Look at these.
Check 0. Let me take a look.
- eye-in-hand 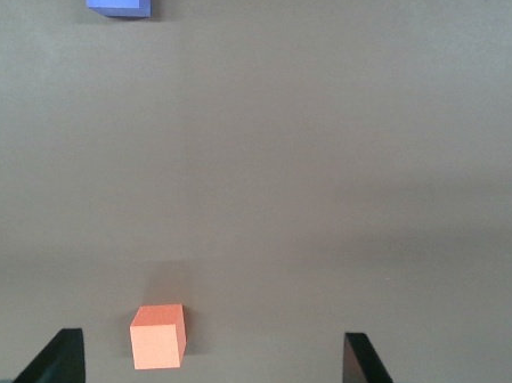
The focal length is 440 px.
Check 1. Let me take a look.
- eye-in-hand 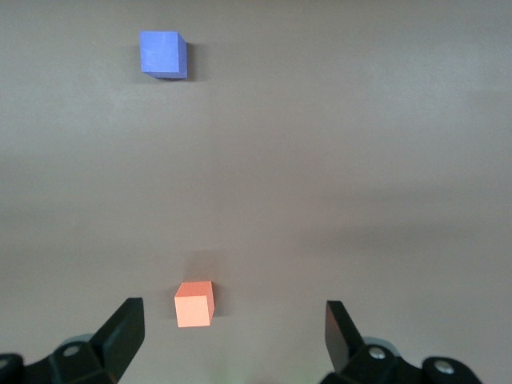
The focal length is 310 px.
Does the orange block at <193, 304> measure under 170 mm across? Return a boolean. true
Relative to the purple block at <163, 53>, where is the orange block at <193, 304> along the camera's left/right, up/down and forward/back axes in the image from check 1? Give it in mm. right 29 mm, down 425 mm and forward 93 mm
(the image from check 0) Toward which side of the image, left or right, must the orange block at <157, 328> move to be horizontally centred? right
